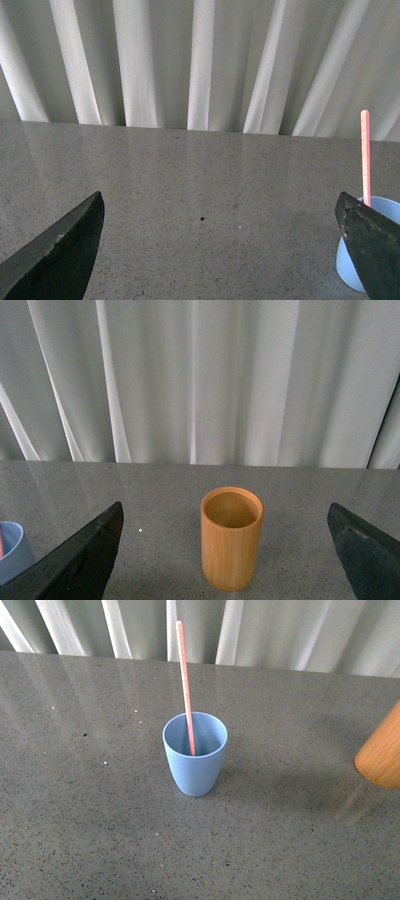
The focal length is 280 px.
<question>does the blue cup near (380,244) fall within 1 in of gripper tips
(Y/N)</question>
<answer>N</answer>
